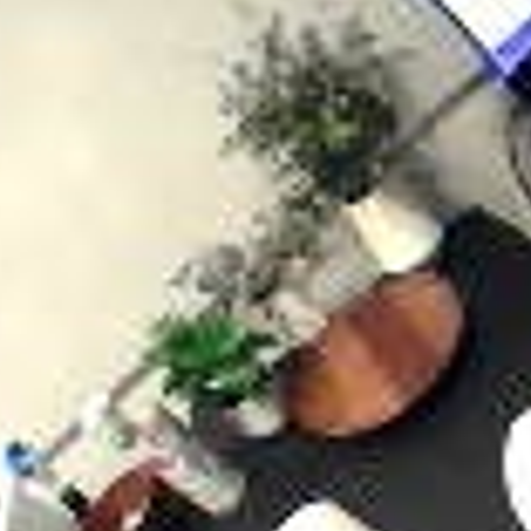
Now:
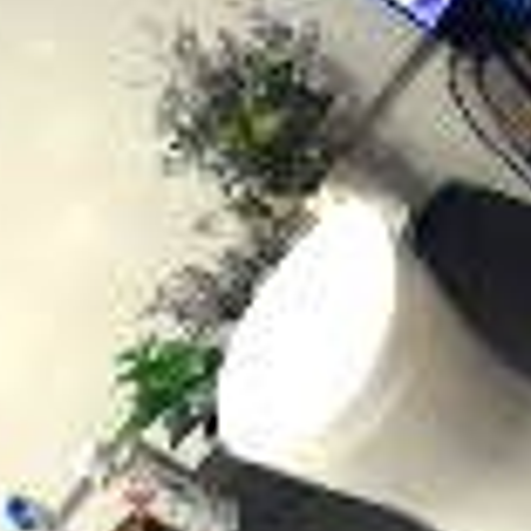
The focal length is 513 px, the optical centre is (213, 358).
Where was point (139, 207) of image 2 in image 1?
[182, 178]
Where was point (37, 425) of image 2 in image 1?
[36, 371]
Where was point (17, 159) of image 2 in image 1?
[66, 106]
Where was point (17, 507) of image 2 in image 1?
[15, 452]
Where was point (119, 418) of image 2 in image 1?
[122, 375]
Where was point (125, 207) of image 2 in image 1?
[167, 176]
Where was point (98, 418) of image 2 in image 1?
[102, 373]
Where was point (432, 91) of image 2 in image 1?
[478, 123]
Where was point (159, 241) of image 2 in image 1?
[198, 216]
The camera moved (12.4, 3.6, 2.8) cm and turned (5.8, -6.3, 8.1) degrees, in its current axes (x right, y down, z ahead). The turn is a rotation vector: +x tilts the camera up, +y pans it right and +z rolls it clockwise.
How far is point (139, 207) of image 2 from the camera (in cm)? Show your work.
Match in image 1: (182, 178)
Lens distortion: too large to triangulate
Estimated depth ≈ 80.2 cm
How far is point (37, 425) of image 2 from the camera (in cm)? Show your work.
Match in image 1: (36, 371)
Lens distortion: too large to triangulate
Estimated depth ≈ 97.7 cm
